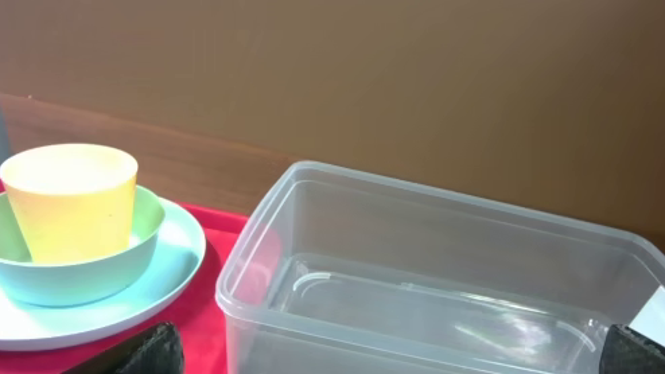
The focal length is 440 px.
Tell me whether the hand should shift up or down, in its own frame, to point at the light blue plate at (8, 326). down
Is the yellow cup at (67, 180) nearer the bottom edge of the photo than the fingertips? nope
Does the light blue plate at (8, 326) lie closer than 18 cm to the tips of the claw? nope
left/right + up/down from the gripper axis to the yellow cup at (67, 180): left: 22 cm / down: 5 cm
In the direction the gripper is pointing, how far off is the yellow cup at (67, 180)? about 19 cm
